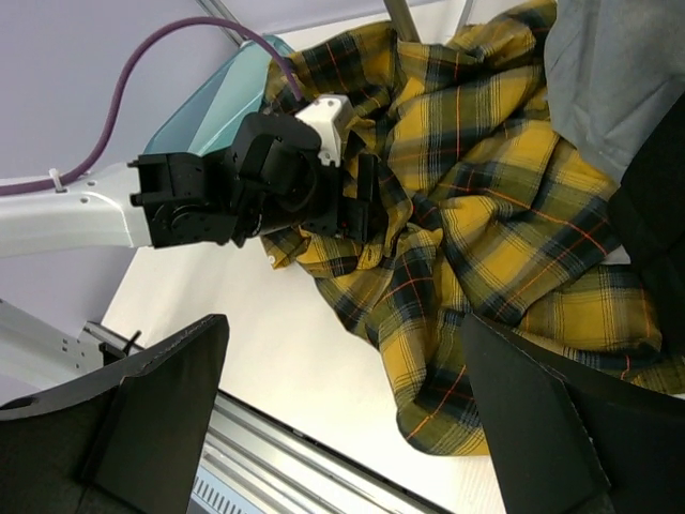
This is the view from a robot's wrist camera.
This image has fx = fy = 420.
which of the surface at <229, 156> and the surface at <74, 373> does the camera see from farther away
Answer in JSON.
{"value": "surface at <74, 373>"}
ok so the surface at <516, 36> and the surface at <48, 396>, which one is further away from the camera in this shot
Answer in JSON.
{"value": "surface at <516, 36>"}
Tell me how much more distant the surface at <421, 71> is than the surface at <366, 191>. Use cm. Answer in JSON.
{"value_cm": 7.1}
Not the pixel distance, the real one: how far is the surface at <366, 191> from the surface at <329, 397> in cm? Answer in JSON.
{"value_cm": 25.2}
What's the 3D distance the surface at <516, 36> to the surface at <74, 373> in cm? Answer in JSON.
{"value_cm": 66.5}
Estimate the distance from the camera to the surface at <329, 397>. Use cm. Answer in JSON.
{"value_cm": 51.1}
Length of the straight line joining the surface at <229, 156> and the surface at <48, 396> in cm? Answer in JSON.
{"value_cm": 31.3}
